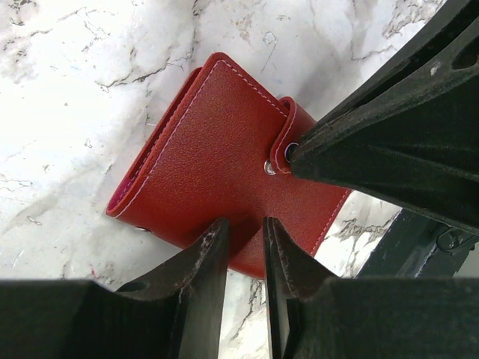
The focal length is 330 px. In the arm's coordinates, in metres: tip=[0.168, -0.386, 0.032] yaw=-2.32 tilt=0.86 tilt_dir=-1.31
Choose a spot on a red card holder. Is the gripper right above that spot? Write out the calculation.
Red card holder: pixel (199, 179)
Where the gripper would land: (241, 221)
Gap right in the image ≈ -0.020 m
Gap up in the image ≈ 0.023 m
Image right, in the arm's axes = (cos(yaw), sin(yaw)) = (cos(-2.32), sin(-2.32)) = (-0.681, -0.732)
Image up, in the arm's axes = (-sin(yaw), cos(yaw)) = (0.732, -0.681)
Move = gap right · image right + gap up · image up = -0.020 · (-0.681, -0.732) + 0.023 · (0.732, -0.681) = (0.030, -0.001) m
New position = tip + move = (0.168, -0.386) + (0.030, -0.001) = (0.198, -0.387) m
Length of the move = √(0.030² + (-0.001)²) = 0.030 m
Lined up (within 0.02 m)? 0.030 ≥ 0.02, so no
